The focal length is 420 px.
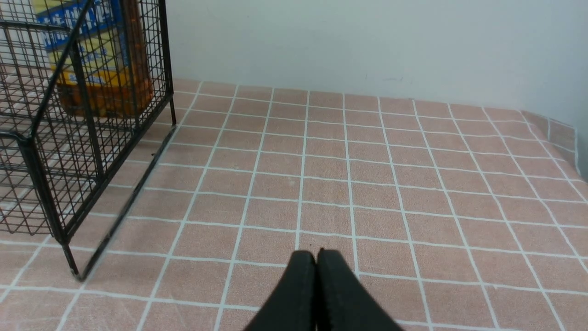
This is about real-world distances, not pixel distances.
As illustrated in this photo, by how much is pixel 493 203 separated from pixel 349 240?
159 mm

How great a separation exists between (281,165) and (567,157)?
34.0 centimetres

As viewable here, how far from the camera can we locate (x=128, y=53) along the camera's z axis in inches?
15.82

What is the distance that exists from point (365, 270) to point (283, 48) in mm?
341

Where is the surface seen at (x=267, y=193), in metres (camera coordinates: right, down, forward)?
(-0.034, 0.020, 0.401)

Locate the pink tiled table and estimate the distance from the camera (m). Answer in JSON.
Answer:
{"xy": [368, 184], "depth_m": 0.423}

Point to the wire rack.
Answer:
(68, 137)

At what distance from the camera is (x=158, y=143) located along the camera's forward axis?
1.507ft

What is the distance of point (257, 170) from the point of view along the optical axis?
430 mm

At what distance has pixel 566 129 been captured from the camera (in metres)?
0.552

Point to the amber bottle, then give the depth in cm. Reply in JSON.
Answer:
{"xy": [98, 59], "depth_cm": 39.7}

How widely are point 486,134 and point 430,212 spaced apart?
19.0cm

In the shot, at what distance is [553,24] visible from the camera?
0.519 m

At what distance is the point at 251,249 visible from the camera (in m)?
0.339

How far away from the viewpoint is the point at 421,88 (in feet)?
1.902

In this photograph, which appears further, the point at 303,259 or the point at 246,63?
the point at 246,63

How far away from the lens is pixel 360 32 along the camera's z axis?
53.8 cm

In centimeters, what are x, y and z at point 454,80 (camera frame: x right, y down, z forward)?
(20.7, -12.7, 57.0)
